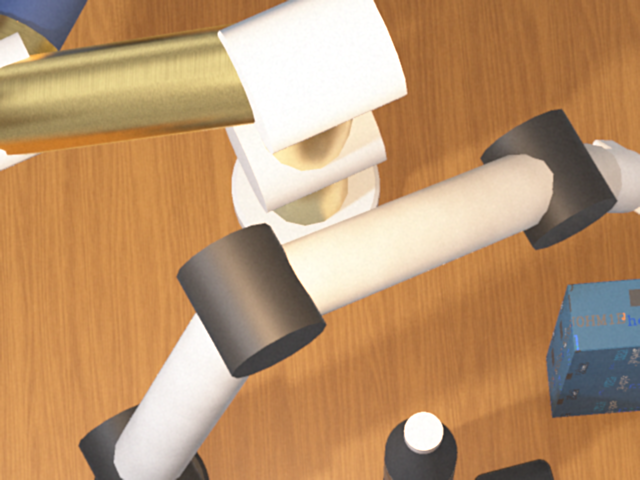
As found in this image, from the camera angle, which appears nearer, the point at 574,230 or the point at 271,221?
the point at 574,230

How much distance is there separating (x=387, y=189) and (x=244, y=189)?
13.1 centimetres

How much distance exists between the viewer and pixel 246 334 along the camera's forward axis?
6.678 feet

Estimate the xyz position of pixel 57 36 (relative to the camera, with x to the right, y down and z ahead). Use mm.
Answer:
(-207, -161, 2317)

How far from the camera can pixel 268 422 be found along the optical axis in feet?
8.39

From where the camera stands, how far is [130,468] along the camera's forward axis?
2.35 m

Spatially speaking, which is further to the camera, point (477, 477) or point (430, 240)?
point (477, 477)

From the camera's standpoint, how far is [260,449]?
2.55 metres

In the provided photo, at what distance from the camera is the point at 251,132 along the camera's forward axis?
2.37 meters

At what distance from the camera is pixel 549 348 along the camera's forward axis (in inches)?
99.28

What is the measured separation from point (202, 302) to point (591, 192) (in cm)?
36.1

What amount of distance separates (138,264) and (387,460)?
0.33 meters

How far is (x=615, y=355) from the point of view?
2316mm

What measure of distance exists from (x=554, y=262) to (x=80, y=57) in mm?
555

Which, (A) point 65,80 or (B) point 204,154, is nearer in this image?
(A) point 65,80

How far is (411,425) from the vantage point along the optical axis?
2.32 metres

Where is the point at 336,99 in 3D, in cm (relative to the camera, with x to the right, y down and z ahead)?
(1.2, -10.1, 211.8)
